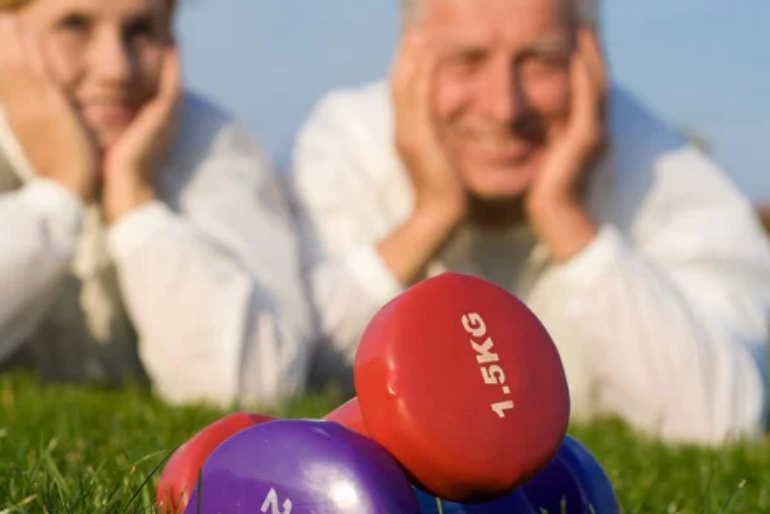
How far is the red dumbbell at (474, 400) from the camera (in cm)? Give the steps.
Endpoints: (461, 273), (461, 502)
Actual size ≈ 24.2 cm
Size in the image = 502 − 273 = 229 px
Focal length ≈ 1060 px
Distance = focal length × actual size ÷ size in the image = 1060 × 24.2 ÷ 229 = 112.0 cm
